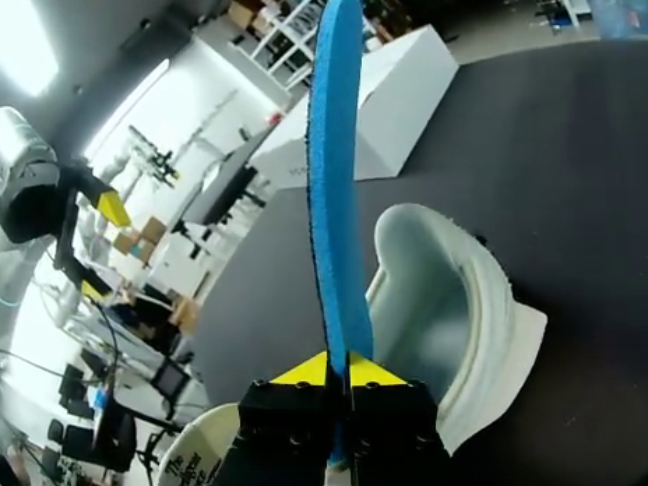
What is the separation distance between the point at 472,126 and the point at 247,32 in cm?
524.6

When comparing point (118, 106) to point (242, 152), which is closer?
point (242, 152)

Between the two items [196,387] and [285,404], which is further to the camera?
[196,387]

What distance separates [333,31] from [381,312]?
13.9 centimetres

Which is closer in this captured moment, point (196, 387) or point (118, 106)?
point (196, 387)

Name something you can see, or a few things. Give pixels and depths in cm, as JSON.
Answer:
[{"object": "insole", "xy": [334, 141], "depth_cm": 8.9}]

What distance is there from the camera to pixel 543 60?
272 mm

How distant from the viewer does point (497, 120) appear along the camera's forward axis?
284 millimetres

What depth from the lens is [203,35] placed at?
3691mm

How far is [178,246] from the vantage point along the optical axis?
3327 mm

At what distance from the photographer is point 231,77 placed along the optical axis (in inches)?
165.91

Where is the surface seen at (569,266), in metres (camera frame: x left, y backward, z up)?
(-0.168, -0.152, -0.015)

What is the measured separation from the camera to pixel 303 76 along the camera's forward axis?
157.55 inches

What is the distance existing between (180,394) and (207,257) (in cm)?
246.1

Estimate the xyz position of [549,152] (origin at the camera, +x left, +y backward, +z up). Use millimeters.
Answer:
(-209, -208, 86)

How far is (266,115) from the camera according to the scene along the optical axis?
4.725m

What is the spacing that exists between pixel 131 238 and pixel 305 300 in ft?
13.024

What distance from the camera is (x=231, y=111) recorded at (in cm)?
435.7
